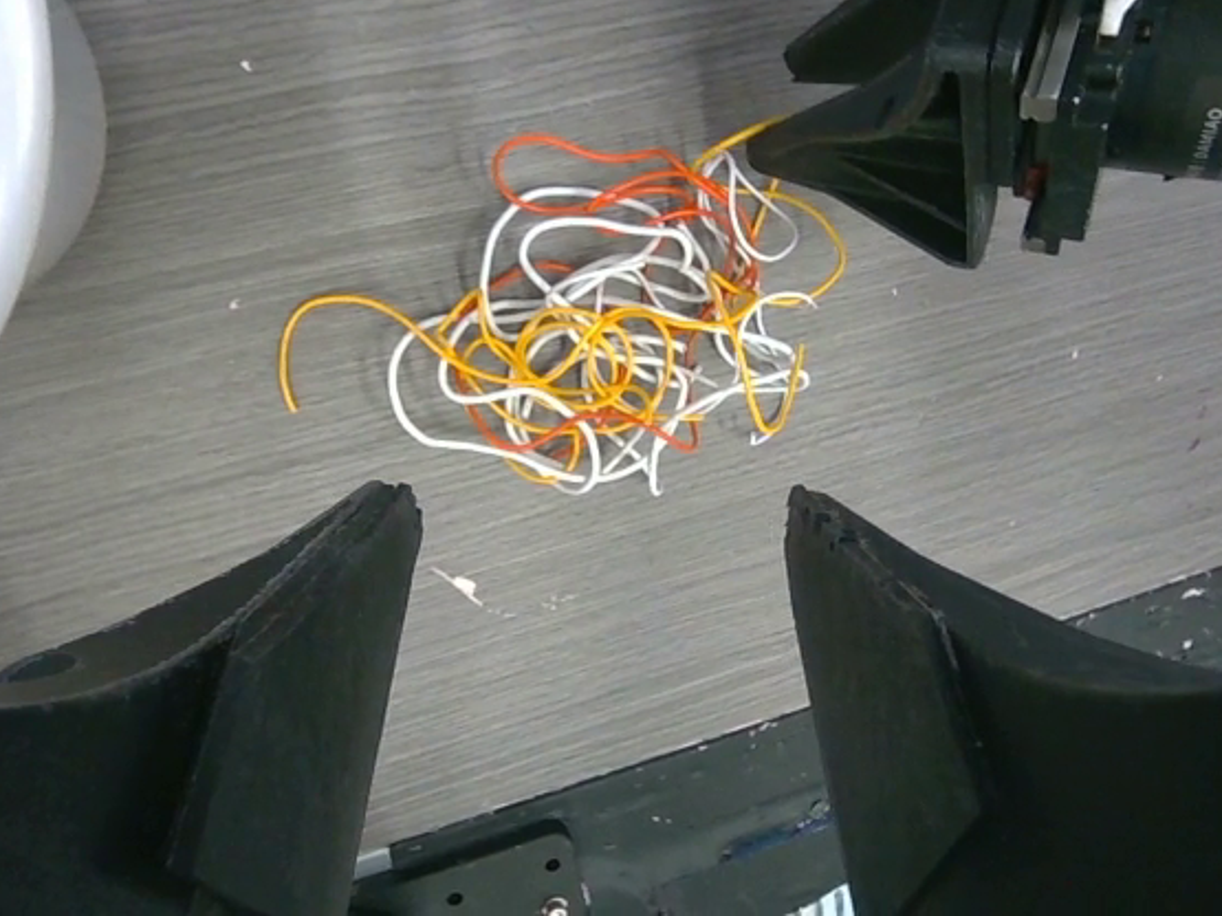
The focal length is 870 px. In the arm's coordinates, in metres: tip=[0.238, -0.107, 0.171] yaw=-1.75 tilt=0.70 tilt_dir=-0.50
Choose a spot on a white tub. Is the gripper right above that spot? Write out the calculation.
White tub: pixel (14, 84)
Going straight down, the gripper lands at: (486, 355)
Offset right in the picture ≈ -0.084 m
Offset up in the picture ≈ 0.066 m
Picture right, in the arm's axes = (cos(yaw), sin(yaw)) = (cos(-1.75), sin(-1.75)) = (-0.178, -0.984)
Picture up, in the arm's axes = (-sin(yaw), cos(yaw)) = (0.984, -0.178)
Move = offset right × picture right + offset up × picture up = -0.084 × (-0.178, -0.984) + 0.066 × (0.984, -0.178) = (0.080, 0.071) m
Goal = tip + move = (0.238, -0.107) + (0.080, 0.071) = (0.318, -0.036) m
Length of the move = √(0.080² + 0.071²) = 0.107 m
Lined up (within 0.02 m)? 0.107 ≥ 0.02, so no
